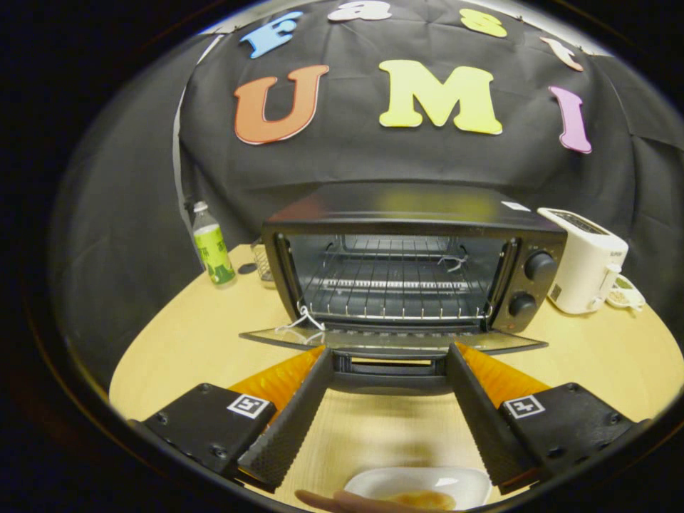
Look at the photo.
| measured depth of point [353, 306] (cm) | 30.9 |
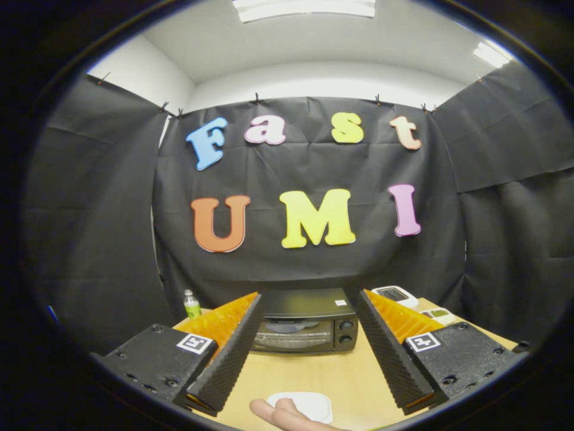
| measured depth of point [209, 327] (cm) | 8.5 |
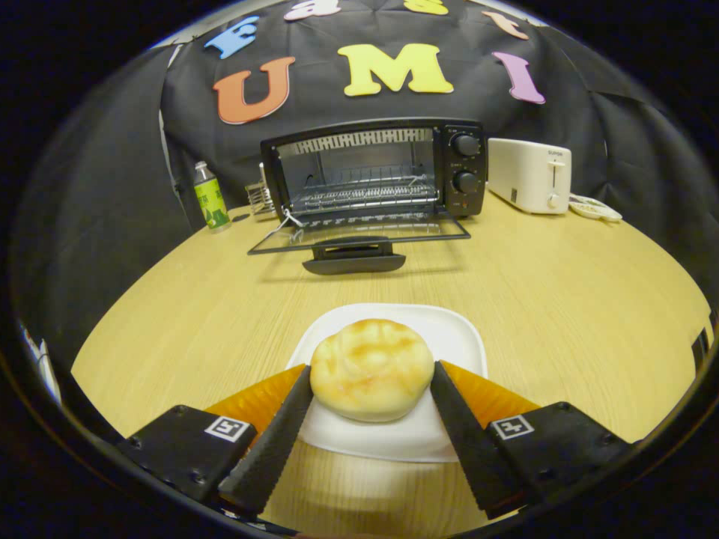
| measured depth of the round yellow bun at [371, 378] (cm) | 10.7 |
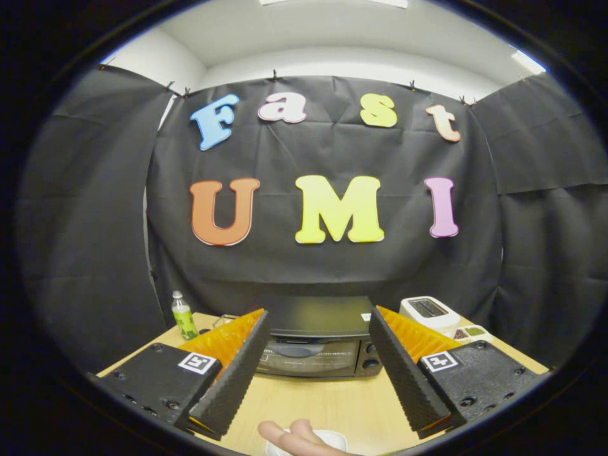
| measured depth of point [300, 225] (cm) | 78.8 |
